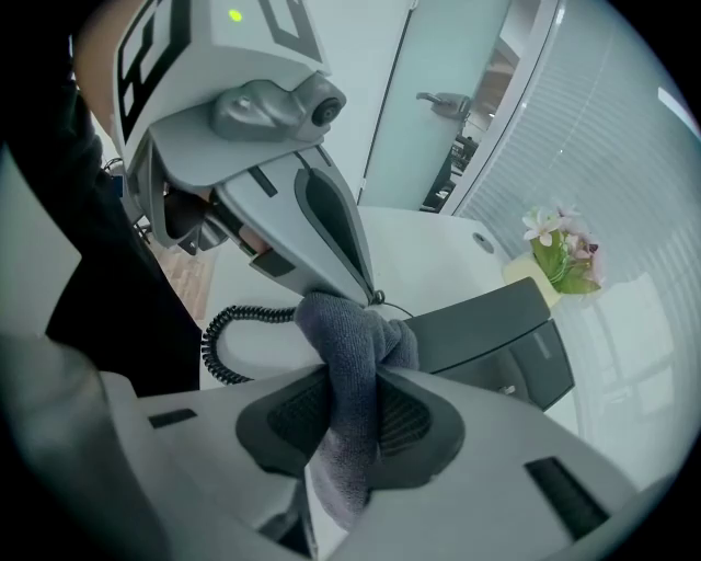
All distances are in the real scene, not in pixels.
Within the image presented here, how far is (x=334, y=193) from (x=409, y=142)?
768 millimetres

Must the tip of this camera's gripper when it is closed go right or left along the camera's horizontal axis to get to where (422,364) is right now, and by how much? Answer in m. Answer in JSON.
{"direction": "right", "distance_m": 0.061}

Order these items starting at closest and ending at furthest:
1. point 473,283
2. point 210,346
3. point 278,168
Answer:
1. point 278,168
2. point 210,346
3. point 473,283

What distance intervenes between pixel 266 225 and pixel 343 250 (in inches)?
2.50

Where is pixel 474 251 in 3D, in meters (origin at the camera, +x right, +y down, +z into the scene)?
(0.262, -0.061, 0.299)

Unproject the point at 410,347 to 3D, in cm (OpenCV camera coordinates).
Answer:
(4.3, 4.8, 11.0)

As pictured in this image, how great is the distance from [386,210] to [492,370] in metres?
0.301

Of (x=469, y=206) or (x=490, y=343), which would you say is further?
(x=469, y=206)

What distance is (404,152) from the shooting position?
63.2 centimetres

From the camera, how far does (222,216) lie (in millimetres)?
61

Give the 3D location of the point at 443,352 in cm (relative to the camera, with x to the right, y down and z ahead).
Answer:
(7.2, 5.6, 11.3)

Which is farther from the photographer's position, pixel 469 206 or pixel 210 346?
pixel 469 206

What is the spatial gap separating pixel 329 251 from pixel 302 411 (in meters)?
0.079

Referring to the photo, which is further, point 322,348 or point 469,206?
point 469,206

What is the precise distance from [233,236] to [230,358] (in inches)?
4.69

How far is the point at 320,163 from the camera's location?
3.63 inches

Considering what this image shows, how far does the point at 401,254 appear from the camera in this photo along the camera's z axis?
24.2 cm

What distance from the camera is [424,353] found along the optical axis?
0.116 m

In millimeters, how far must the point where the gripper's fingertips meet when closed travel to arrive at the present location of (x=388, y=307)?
97

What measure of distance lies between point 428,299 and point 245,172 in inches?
8.69

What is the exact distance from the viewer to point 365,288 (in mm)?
107

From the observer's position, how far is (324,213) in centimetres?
10.8

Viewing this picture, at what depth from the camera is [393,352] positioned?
0.358ft

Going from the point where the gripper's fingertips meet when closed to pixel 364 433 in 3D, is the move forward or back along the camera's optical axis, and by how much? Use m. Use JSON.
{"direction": "back", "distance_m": 0.037}

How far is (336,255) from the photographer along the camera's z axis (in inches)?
3.50

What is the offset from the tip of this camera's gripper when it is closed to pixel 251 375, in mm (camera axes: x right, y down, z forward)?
(-79, 30, 13)

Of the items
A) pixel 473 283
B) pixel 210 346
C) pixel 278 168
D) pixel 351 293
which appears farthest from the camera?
pixel 473 283
